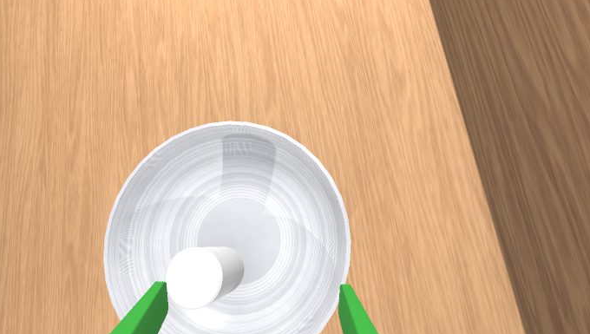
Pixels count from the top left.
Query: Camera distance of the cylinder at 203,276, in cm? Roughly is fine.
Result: 21 centimetres.
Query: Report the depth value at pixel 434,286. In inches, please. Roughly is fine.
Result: 11 inches.
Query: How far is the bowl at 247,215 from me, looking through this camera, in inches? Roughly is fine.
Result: 11 inches.
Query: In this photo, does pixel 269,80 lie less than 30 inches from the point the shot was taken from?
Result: Yes.
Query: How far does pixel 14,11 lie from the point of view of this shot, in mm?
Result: 366 millimetres.
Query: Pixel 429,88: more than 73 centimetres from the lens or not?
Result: No.
